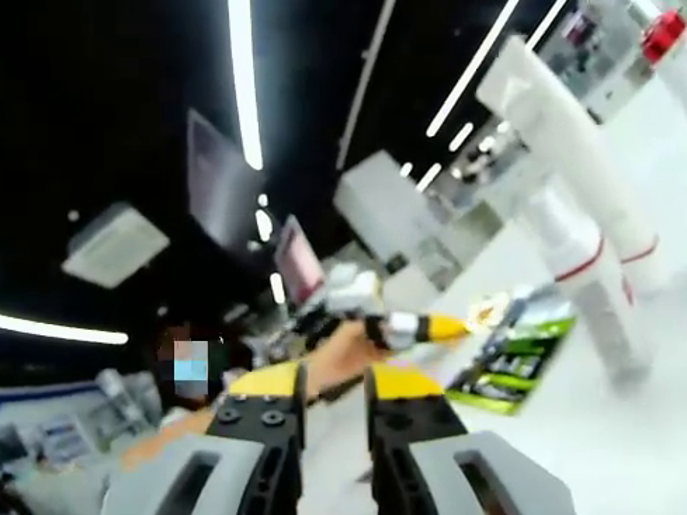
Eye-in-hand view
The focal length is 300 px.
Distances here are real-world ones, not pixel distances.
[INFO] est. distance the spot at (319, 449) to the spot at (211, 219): 1.04 metres.
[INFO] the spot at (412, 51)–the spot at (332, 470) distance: 4.06 metres.
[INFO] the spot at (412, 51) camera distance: 3.04 metres.
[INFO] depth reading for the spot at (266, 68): 2.26 metres.
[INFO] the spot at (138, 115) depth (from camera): 1.74 metres.
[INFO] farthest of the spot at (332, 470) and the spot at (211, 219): The spot at (211, 219).
